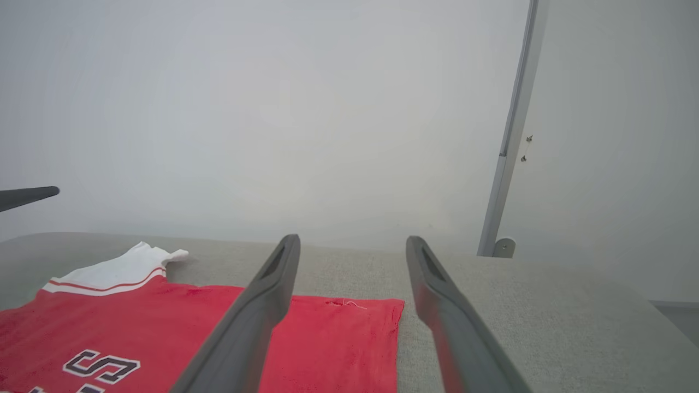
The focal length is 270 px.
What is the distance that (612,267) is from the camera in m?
0.58

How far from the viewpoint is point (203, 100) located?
0.50 metres

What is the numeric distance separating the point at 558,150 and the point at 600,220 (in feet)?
0.62

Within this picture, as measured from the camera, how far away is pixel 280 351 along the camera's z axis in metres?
0.25

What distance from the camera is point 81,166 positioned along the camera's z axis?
23.27 inches

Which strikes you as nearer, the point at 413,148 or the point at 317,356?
the point at 317,356

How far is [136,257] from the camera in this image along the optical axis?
14.74 inches

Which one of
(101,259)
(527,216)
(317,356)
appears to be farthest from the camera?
(527,216)

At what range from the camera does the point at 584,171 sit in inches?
19.78

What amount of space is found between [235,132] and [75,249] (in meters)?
0.34

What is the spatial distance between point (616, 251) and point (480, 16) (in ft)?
1.90

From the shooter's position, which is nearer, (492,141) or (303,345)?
(303,345)

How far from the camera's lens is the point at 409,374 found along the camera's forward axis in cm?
22.7

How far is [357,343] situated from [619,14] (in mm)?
605

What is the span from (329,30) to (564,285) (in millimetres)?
485

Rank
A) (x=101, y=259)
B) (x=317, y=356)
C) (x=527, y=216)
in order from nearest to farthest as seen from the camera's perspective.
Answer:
(x=317, y=356) → (x=101, y=259) → (x=527, y=216)

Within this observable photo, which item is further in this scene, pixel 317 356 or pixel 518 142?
pixel 518 142

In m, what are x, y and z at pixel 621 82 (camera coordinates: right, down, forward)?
(0.458, -0.192, 0.430)

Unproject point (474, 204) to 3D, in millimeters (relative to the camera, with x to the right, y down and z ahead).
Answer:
(245, 15, 524)

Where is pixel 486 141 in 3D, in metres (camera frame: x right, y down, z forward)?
(0.242, -0.097, 0.470)

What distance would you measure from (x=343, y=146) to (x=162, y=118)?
0.36 metres

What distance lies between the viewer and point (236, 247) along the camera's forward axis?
1.374 feet

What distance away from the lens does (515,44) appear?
40.1 cm
